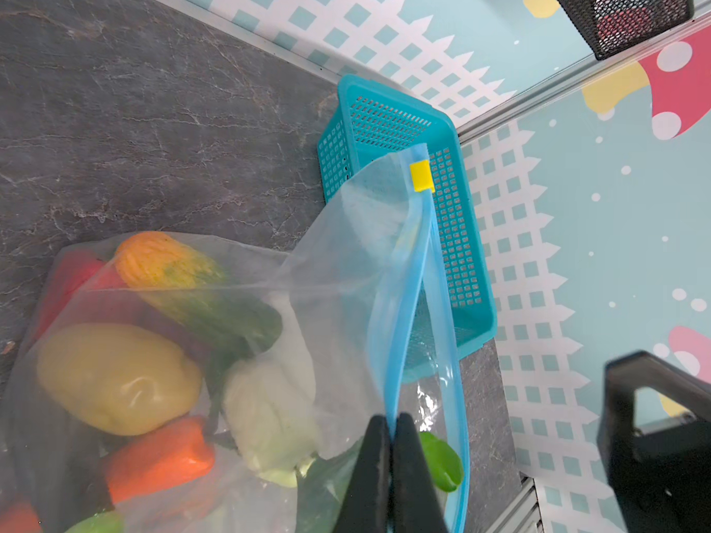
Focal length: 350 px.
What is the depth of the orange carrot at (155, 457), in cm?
20.8
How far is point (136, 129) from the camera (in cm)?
34.4
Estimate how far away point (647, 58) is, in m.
0.629
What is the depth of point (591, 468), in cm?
65.4
